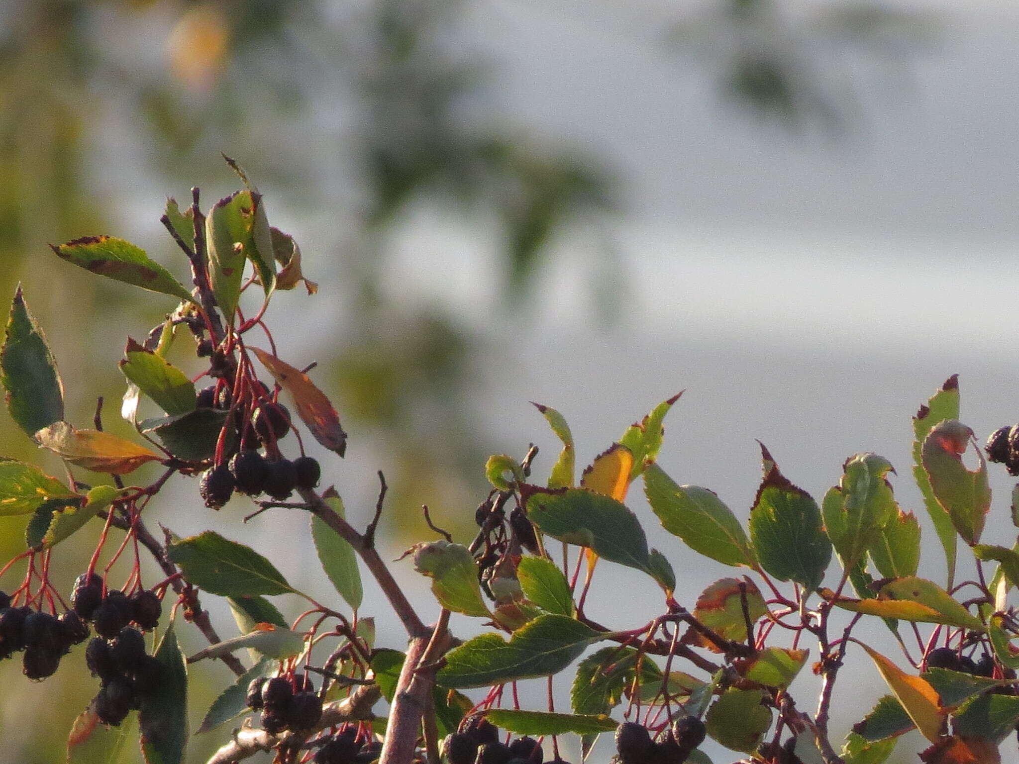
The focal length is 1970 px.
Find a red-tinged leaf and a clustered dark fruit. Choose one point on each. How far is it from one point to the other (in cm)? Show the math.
Red-tinged leaf: pixel (94, 449), depth ≈ 52.7 cm
Clustered dark fruit: pixel (121, 673), depth ≈ 52.9 cm
Difference across the image ≈ 6.1 cm
Depth difference = 52.9 − 52.7 = 0.2 cm
Distance = √(difference across the image² + depth difference²) = √(6.1² + 0.2²) = 6.1 cm
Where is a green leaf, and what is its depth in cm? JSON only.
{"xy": [921, 431], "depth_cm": 54.4}
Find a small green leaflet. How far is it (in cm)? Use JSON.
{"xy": [517, 654], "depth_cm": 48.7}
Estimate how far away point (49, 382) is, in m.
0.549
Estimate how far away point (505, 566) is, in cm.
52.9
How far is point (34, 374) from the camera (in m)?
0.550
